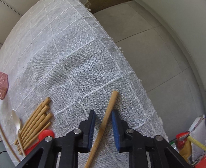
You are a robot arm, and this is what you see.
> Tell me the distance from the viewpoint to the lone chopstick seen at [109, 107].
4.7 in, roughly.
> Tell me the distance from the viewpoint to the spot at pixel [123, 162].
4.4 in, roughly.
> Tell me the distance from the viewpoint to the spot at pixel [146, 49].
16.9 in, roughly.
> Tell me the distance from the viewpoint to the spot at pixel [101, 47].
5.2 in, roughly.
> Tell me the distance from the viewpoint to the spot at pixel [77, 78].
5.4 in, roughly.
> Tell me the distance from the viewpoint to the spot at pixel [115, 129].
2.8 in, roughly.
